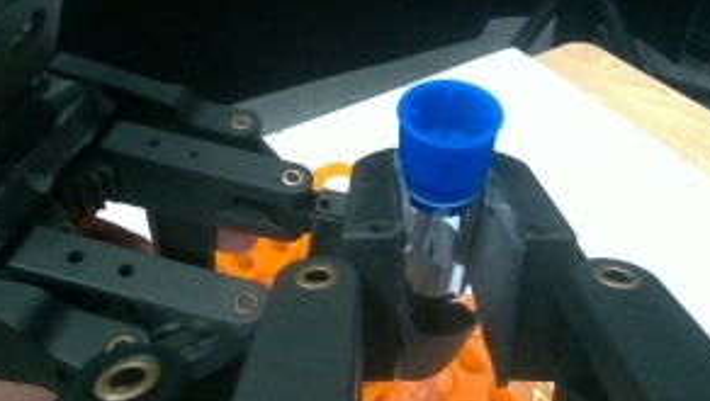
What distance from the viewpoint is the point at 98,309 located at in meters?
0.110

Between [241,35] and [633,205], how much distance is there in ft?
3.354

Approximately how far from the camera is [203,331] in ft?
0.350

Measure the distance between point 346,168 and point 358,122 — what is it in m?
0.122

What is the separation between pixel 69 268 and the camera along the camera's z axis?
4.24 inches

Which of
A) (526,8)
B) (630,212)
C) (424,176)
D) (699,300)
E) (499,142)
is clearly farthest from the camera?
(526,8)

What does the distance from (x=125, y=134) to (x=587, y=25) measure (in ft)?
5.117

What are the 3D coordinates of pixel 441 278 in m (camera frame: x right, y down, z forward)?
(0.015, 0.014, 0.094)

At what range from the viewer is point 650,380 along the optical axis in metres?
0.050

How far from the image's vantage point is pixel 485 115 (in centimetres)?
7.0

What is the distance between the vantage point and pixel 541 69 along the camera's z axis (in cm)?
48.1

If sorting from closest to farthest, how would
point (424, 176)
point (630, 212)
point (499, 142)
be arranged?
1. point (424, 176)
2. point (630, 212)
3. point (499, 142)

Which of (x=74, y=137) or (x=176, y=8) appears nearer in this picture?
(x=74, y=137)

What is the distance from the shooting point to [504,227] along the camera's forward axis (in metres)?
0.075

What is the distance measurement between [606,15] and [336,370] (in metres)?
1.583

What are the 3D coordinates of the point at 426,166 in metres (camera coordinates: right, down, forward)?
(0.010, -0.005, 0.071)

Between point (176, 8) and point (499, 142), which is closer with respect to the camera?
point (499, 142)

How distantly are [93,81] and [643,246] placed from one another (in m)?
0.324

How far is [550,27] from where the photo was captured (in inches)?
64.15

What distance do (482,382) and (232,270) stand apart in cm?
14.1

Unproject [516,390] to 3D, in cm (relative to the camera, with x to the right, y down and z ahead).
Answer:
(7.0, 8.2, 23.0)

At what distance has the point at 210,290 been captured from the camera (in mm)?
108

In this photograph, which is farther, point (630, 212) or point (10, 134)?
point (630, 212)
